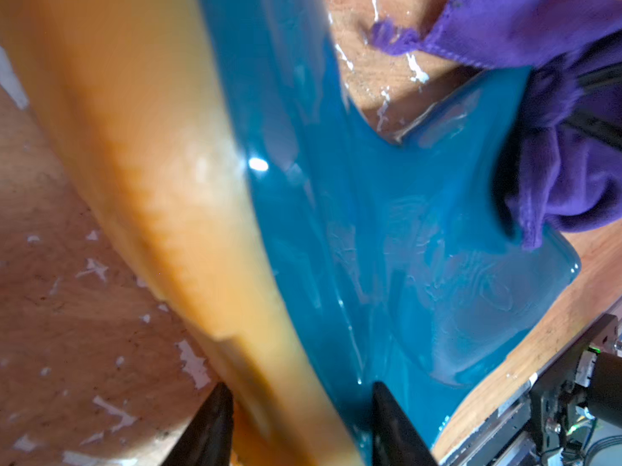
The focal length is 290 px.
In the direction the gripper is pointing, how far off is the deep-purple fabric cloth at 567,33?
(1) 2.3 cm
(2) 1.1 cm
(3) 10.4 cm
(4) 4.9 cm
(3)
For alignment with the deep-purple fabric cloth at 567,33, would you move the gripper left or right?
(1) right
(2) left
(1)
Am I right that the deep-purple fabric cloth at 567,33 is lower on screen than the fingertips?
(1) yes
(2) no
(2)
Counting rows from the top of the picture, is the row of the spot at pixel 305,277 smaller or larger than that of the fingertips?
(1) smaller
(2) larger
(1)
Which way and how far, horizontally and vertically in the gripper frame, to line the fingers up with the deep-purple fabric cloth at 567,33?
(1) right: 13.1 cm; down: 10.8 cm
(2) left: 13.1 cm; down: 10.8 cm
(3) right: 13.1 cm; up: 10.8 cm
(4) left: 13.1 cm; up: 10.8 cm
(3)
